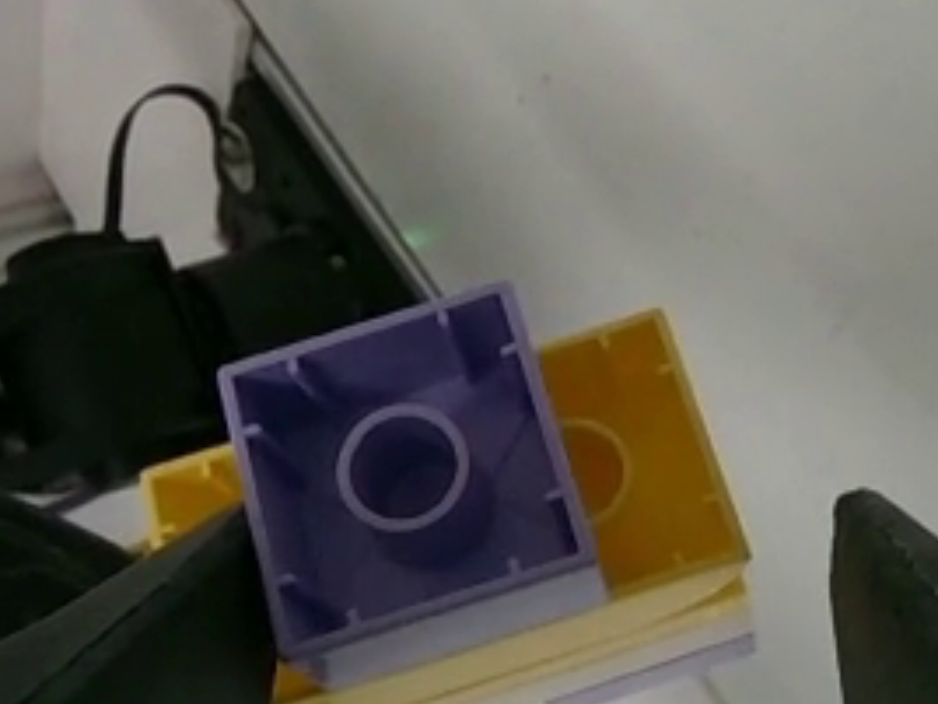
gripper opening for the purple brick at [414, 513]: 3.2 cm
measured depth of the purple brick at [414, 513]: 14.6 cm
